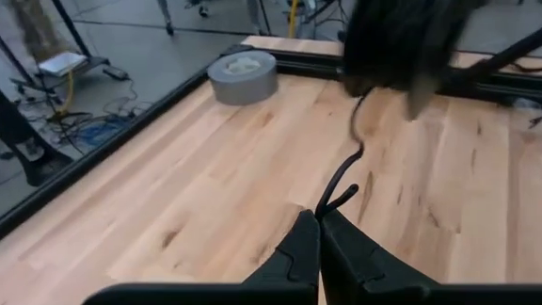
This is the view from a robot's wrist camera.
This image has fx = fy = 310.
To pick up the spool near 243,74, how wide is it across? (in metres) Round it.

0.13

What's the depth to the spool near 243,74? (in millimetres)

574

